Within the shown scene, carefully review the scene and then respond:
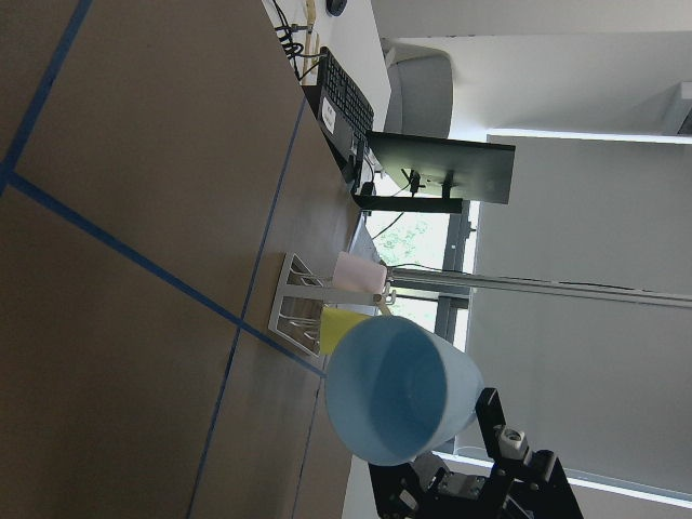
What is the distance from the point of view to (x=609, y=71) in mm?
2289

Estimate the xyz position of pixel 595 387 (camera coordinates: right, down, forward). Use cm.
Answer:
(116.1, 58.5, 234.6)

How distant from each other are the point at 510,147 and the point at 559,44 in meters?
1.513

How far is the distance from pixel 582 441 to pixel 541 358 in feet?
1.331

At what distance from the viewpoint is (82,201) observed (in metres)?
0.428

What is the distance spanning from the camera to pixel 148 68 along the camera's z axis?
488 mm

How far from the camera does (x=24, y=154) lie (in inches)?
14.64

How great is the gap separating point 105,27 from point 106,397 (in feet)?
1.095

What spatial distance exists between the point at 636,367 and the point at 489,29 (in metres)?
1.677

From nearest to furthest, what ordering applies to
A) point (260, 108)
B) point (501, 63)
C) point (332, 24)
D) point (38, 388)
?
1. point (38, 388)
2. point (260, 108)
3. point (332, 24)
4. point (501, 63)

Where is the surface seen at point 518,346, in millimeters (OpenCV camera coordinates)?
(849, 416, 2485)

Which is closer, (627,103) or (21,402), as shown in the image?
(21,402)

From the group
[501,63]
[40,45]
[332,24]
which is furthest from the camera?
[501,63]

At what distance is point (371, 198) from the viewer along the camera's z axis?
1.345 metres

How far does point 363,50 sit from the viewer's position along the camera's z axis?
145.9 centimetres

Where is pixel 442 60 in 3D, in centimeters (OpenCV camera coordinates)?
(45.1, -95.0, 235.9)

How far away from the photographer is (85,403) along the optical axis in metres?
0.451

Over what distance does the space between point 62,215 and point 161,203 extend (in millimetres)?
124

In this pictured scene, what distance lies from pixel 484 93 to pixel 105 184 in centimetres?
245.8

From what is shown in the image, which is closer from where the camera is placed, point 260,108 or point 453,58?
point 260,108

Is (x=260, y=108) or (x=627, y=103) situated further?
(x=627, y=103)

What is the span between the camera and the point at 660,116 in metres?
2.497

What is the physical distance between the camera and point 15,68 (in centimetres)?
35.8
